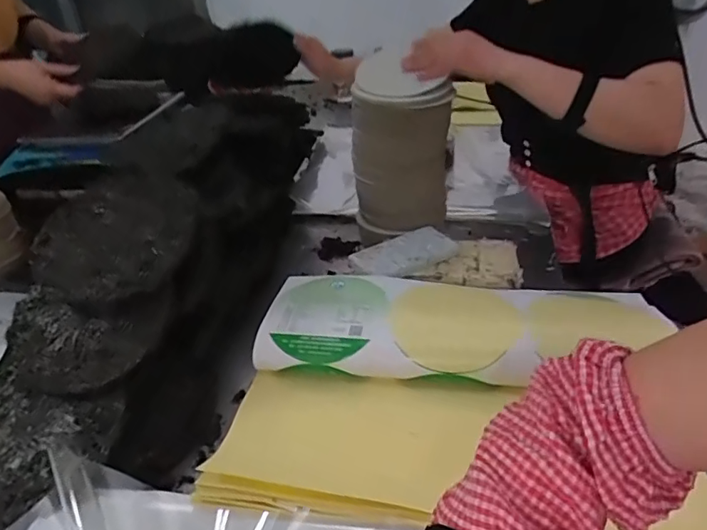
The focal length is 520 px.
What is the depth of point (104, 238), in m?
0.626
